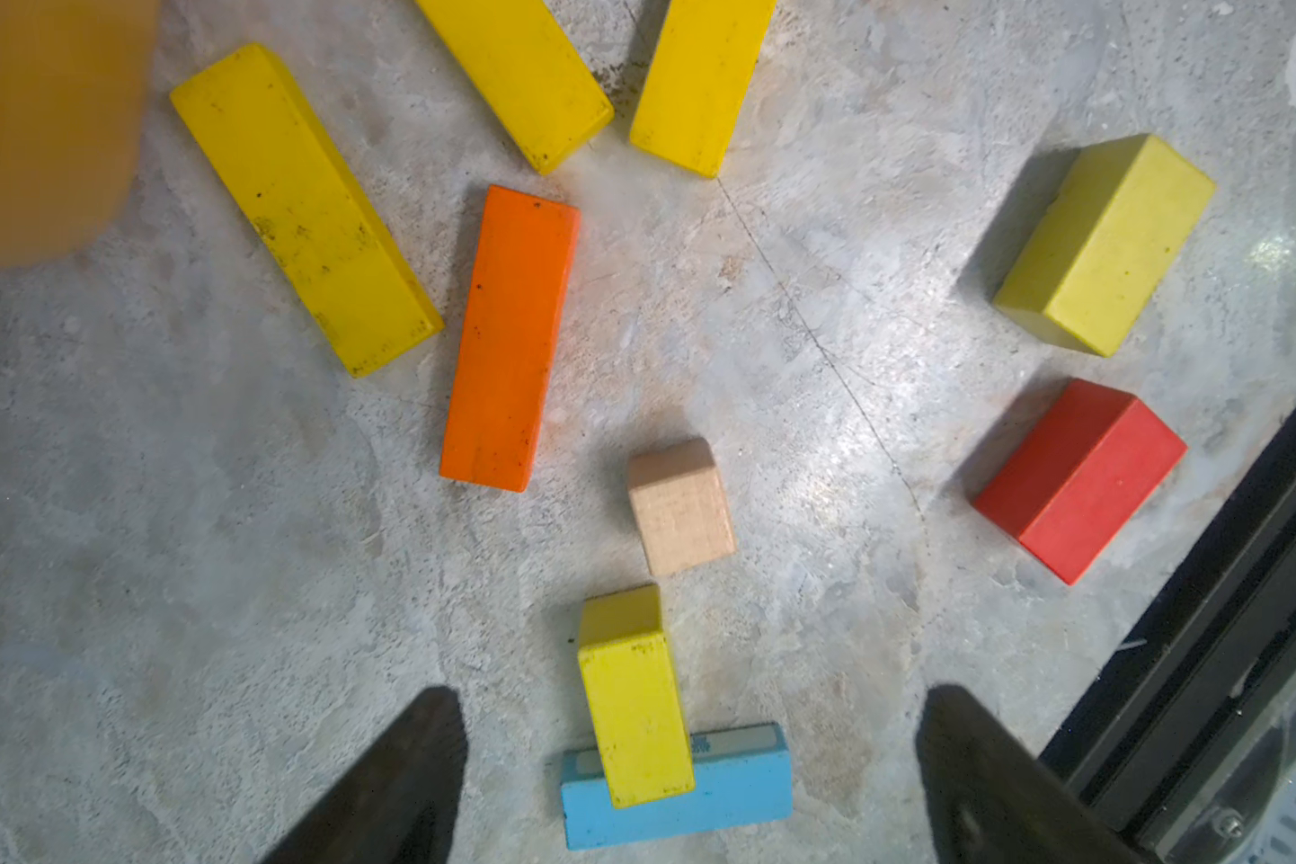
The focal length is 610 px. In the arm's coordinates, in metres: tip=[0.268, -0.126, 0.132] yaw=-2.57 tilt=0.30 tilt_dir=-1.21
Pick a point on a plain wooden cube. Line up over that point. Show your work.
Plain wooden cube: pixel (681, 505)
Where the gripper would land: (672, 479)
Gap right in the image ~ 0.003 m
Gap up in the image ~ -0.008 m
Image right, in the arm's axes = (cos(yaw), sin(yaw)) = (cos(-2.57), sin(-2.57)) = (-0.841, -0.541)
Image up, in the arm's axes = (-sin(yaw), cos(yaw)) = (0.541, -0.841)
Move = gap right * image right + gap up * image up = 0.003 * (-0.841, -0.541) + (-0.008) * (0.541, -0.841) = (-0.007, 0.005) m
Target = tip + move = (0.268, -0.126) + (-0.007, 0.005) = (0.261, -0.121) m
Length of the move = sqrt((-0.007)**2 + 0.005**2) = 0.009 m
Lined up already (within 0.02 m)? 0.009 < 0.02, so yes
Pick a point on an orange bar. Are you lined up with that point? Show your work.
Orange bar: pixel (509, 337)
Where the gripper would land: (672, 479)
Gap right in the image ~ -0.051 m
Gap up in the image ~ 0.040 m
Image right, in the arm's axes = (cos(yaw), sin(yaw)) = (cos(-2.57), sin(-2.57)) = (-0.841, -0.541)
Image up, in the arm's axes = (-sin(yaw), cos(yaw)) = (0.541, -0.841)
Move = gap right * image right + gap up * image up = -0.051 * (-0.841, -0.541) + 0.040 * (0.541, -0.841) = (0.065, -0.006) m
Target = tip + move = (0.268, -0.126) + (0.065, -0.006) = (0.333, -0.132) m
Length of the move = sqrt(0.065**2 + (-0.006)**2) = 0.065 m
Lined up (within 0.02 m)? 0.065 >= 0.02, so no
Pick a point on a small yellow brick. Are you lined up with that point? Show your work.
Small yellow brick: pixel (634, 697)
Where the gripper would land: (672, 479)
Gap right in the image ~ -0.012 m
Gap up in the image ~ -0.069 m
Image right, in the arm's axes = (cos(yaw), sin(yaw)) = (cos(-2.57), sin(-2.57)) = (-0.841, -0.541)
Image up, in the arm's axes = (-sin(yaw), cos(yaw)) = (0.541, -0.841)
Move = gap right * image right + gap up * image up = -0.012 * (-0.841, -0.541) + (-0.069) * (0.541, -0.841) = (-0.027, 0.065) m
Target = tip + move = (0.268, -0.126) + (-0.027, 0.065) = (0.241, -0.061) m
Length of the move = sqrt((-0.027)**2 + 0.065**2) = 0.070 m
Lined up (within 0.02 m)? 0.070 >= 0.02, so no
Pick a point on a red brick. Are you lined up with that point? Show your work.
Red brick: pixel (1079, 478)
Where the gripper would land: (672, 479)
Gap right in the image ~ 0.134 m
Gap up in the image ~ -0.004 m
Image right, in the arm's axes = (cos(yaw), sin(yaw)) = (cos(-2.57), sin(-2.57)) = (-0.841, -0.541)
Image up, in the arm's axes = (-sin(yaw), cos(yaw)) = (0.541, -0.841)
Move = gap right * image right + gap up * image up = 0.134 * (-0.841, -0.541) + (-0.004) * (0.541, -0.841) = (-0.115, -0.069) m
Target = tip + move = (0.268, -0.126) + (-0.115, -0.069) = (0.153, -0.195) m
Length of the move = sqrt((-0.115)**2 + (-0.069)**2) = 0.134 m
Lined up (within 0.02 m)? 0.134 >= 0.02, so no
